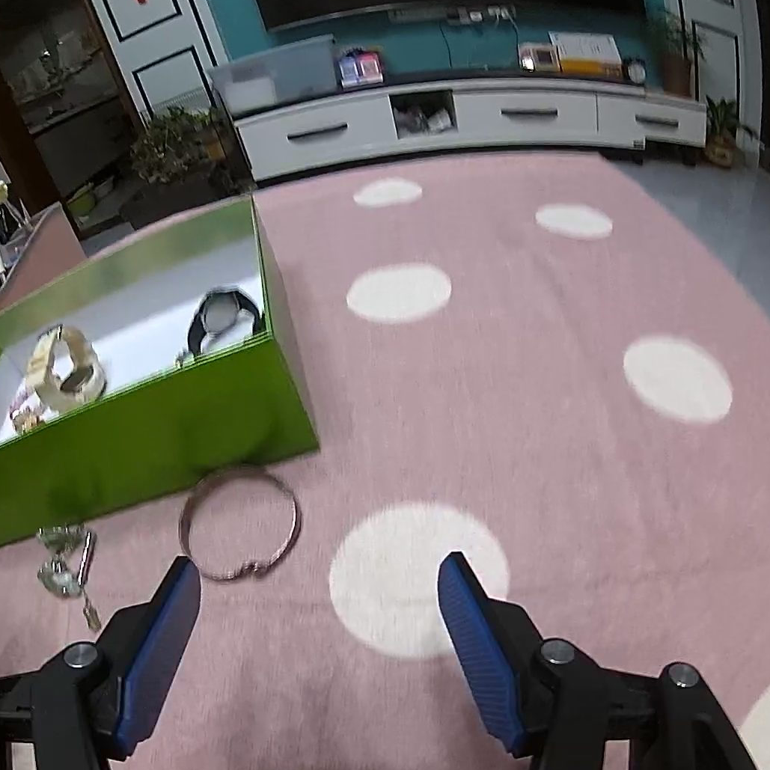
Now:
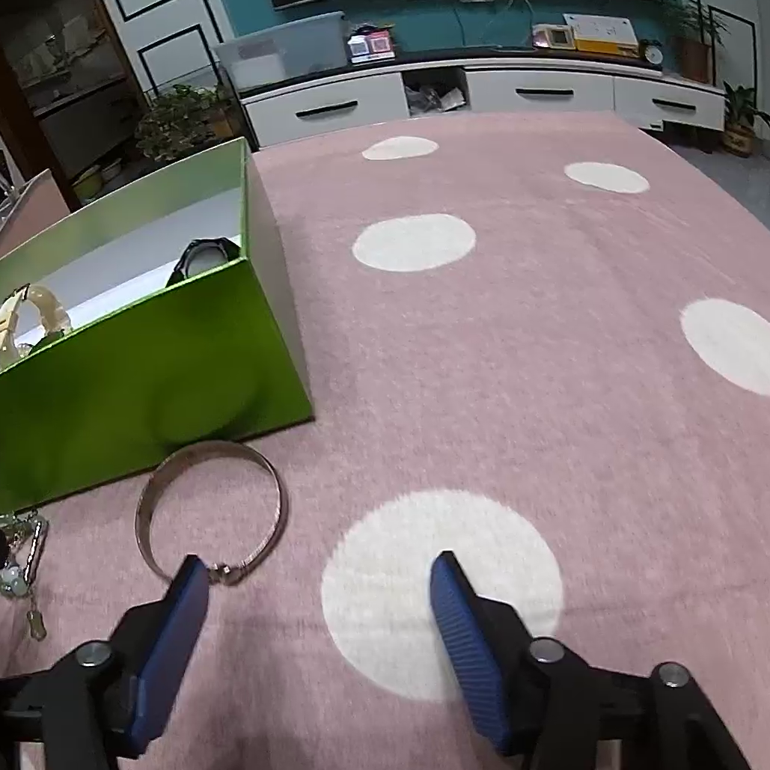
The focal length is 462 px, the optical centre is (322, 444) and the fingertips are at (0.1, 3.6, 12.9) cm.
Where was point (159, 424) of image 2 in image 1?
[189, 454]
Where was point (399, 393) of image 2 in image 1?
[385, 427]
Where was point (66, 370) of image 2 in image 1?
[110, 415]
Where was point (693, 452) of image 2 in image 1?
[620, 470]
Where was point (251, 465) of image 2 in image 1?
[270, 485]
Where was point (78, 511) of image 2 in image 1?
[123, 524]
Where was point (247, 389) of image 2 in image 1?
[264, 425]
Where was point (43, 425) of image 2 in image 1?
[88, 457]
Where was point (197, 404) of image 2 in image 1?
[222, 437]
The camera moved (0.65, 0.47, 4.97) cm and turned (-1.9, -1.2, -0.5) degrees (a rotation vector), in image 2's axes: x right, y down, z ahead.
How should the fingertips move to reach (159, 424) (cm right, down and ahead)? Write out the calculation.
Same point in image 1: (189, 454)
Lens distortion: too large to triangulate
Estimated depth ≈ 17.0 cm
Right of the camera ≈ -6.3 cm
Down from the camera ≈ -0.8 cm
Offset = (right, down, depth) - fingertips = (-6.3, -0.8, 17.0) - (0.1, 3.6, 12.9) = (-6.4, -4.4, 4.1) cm
Between the fingers? no
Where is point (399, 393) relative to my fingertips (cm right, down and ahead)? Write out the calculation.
Same point in image 1: (385, 427)
Lens distortion: too large to triangulate
Estimated depth ≈ 18.0 cm
Right of the camera = (x - centre x) · depth / focal length = (399 - 322) · 18.0 / 462 = 3.0 cm
Down from the camera = (y - centre y) · depth / focal length = (393 - 444) · 18.0 / 462 = -2.0 cm
Offset = (right, down, depth) - fingertips = (3.0, -2.0, 18.0) - (0.1, 3.6, 12.9) = (2.9, -5.6, 5.1) cm
Between the fingers? no
